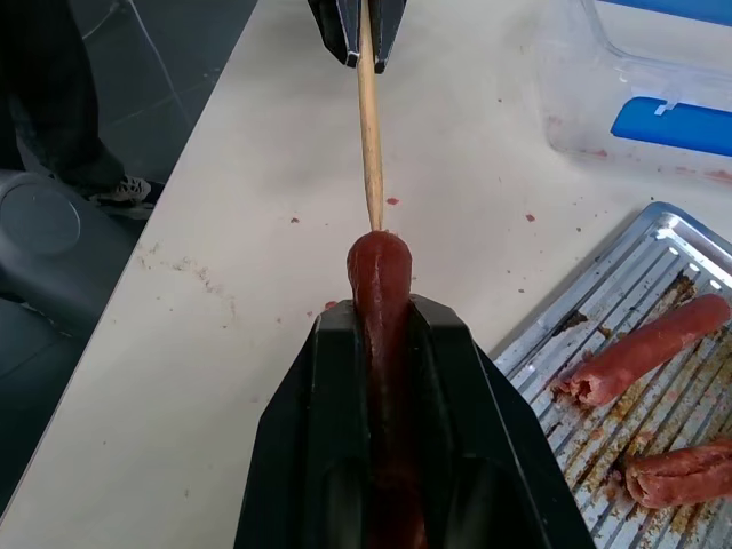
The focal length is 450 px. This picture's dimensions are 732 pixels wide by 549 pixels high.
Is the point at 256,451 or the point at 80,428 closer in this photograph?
the point at 256,451

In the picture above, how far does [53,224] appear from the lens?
331 millimetres

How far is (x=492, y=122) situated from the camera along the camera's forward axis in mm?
272

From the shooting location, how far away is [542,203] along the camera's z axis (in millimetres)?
243

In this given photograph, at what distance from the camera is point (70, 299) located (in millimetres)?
341

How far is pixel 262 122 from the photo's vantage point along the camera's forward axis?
247mm

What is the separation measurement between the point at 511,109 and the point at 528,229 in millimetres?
95

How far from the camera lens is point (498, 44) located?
0.32 meters

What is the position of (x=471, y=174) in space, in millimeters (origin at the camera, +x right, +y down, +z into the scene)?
(61, -54, 247)

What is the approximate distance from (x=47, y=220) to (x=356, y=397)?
1.172ft

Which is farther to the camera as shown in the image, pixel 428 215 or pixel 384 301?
pixel 428 215

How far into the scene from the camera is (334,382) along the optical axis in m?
0.07

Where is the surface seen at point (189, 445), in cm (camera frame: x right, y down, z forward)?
(-6.0, 6.1, 15.9)

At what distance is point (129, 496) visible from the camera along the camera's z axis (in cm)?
14.8

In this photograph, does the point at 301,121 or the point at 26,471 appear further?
the point at 301,121

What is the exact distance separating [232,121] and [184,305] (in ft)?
0.37

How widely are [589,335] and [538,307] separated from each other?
0.082 ft

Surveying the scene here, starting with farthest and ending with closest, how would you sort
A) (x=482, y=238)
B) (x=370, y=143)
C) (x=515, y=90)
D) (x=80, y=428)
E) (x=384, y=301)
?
(x=515, y=90) > (x=482, y=238) > (x=80, y=428) > (x=370, y=143) > (x=384, y=301)

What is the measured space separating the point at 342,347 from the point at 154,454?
0.12m

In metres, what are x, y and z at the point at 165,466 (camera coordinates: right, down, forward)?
(-0.067, 0.067, 0.154)

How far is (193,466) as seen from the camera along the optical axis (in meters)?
0.15

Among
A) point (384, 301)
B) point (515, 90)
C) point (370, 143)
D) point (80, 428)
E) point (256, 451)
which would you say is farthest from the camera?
point (515, 90)

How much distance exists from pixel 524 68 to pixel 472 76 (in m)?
0.04
